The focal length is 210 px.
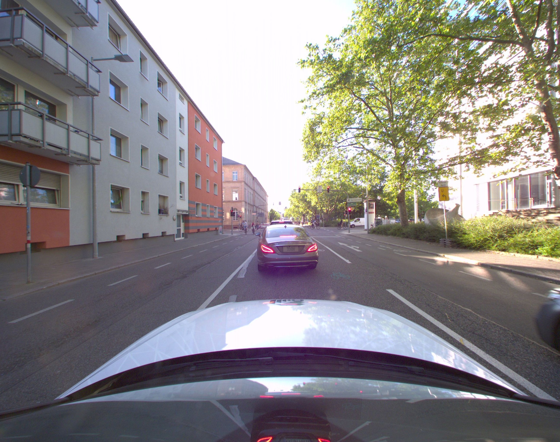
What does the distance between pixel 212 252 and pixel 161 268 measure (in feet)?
12.6

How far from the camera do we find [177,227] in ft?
54.0

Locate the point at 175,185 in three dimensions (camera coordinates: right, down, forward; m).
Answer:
(-8.35, -2.57, 16.12)

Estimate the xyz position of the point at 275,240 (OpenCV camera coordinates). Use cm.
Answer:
(-23, 56, 577)

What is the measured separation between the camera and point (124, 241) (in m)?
11.2

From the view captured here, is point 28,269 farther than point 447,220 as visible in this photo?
No

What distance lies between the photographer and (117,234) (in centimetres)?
1055

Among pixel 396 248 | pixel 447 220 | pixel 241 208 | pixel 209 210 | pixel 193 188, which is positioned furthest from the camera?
pixel 241 208

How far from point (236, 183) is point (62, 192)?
37.1 metres

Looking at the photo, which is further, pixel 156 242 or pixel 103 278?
pixel 156 242

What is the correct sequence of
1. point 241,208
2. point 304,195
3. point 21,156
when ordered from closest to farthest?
1. point 21,156
2. point 241,208
3. point 304,195

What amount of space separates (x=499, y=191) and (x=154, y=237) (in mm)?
33172

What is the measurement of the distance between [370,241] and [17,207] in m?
17.9

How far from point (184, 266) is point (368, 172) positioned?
18624 millimetres

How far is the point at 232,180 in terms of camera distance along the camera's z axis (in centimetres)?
4484

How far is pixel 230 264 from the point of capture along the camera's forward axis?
7.82 m

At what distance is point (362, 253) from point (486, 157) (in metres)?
6.45

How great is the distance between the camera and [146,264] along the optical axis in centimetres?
839

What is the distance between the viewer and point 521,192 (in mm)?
22285

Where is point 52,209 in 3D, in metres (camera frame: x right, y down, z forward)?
(-8.41, -0.37, 7.60)

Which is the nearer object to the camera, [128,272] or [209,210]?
[128,272]

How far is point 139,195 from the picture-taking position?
480 inches

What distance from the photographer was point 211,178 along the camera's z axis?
23.9 meters
